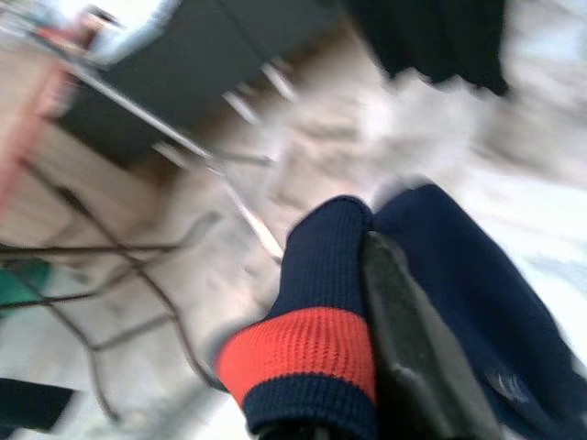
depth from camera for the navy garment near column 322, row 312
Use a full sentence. The estimated depth of the navy garment near column 322, row 312 from the camera is 6.5 centimetres.
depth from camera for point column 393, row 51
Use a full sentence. The estimated depth of point column 393, row 51 from the camera is 89.6 centimetres.
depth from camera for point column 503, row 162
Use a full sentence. The estimated depth of point column 503, row 162 from the camera is 86.8 centimetres.
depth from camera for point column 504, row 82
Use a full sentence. The estimated depth of point column 504, row 82 from the camera is 86.4 centimetres.
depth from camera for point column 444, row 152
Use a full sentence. The estimated depth of point column 444, row 152 from the camera is 95.6 centimetres.
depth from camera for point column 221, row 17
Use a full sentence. The estimated depth of point column 221, row 17 from the camera is 109.9 centimetres.
